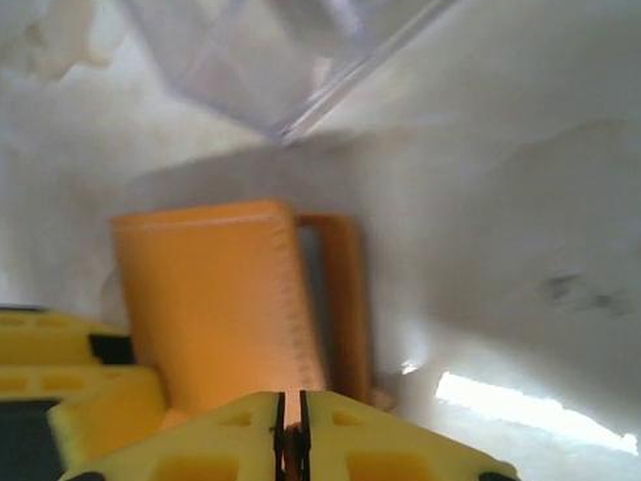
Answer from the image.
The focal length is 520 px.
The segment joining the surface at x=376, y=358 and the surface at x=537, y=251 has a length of 2 inches.
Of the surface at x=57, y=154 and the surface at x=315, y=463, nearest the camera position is the surface at x=315, y=463.
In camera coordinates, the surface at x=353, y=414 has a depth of 3 inches.
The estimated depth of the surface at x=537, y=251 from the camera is 4 inches.
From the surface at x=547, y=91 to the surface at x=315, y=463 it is 3 inches.
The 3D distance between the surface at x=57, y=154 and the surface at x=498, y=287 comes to 6 inches.
